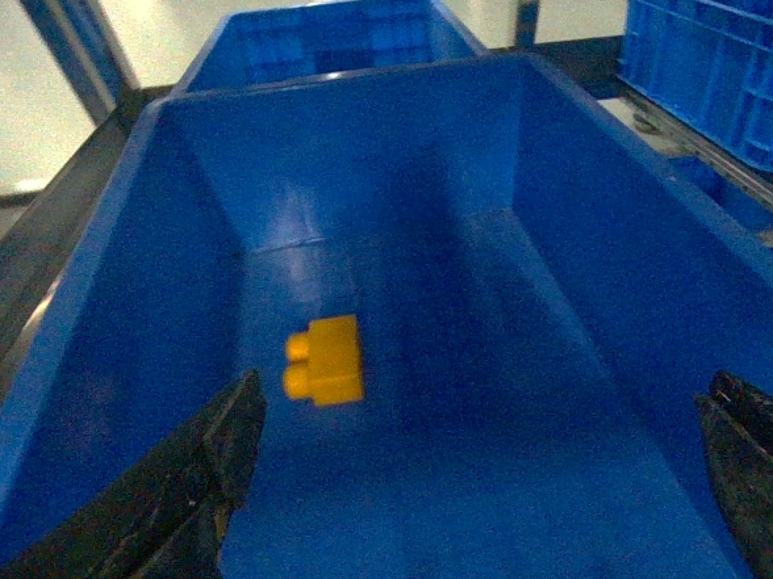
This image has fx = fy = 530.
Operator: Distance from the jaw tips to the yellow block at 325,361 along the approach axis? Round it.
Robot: Roughly 9 in.
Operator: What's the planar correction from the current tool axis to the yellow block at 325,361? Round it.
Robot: Left by 3 in and down by 7 in.
